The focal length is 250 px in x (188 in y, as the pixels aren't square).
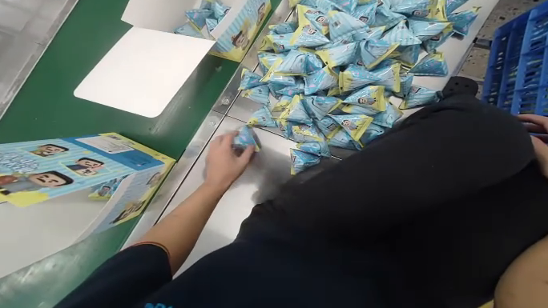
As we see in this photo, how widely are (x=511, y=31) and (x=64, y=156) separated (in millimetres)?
1090

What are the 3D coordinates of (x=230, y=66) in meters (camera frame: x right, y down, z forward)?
(-0.106, -0.281, 0.565)

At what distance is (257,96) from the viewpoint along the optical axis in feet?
1.718

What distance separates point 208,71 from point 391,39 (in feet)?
1.359

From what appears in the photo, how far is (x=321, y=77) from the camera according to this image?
0.423 meters

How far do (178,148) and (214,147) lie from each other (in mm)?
198

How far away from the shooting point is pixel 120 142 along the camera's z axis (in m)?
0.599

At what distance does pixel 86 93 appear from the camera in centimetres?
42.1

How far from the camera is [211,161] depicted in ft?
1.617

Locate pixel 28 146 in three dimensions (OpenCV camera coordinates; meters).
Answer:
(-0.435, -0.016, 0.434)

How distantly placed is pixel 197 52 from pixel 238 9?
132 mm

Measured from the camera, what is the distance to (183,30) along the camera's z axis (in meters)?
0.525

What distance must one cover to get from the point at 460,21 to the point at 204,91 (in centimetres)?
58.8

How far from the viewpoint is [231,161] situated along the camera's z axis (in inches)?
19.59

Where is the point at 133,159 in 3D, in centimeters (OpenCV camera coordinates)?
(-29.8, 1.4, 54.0)

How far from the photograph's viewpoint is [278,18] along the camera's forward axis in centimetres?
52.8

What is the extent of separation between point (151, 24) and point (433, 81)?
612mm

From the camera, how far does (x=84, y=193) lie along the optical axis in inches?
24.77
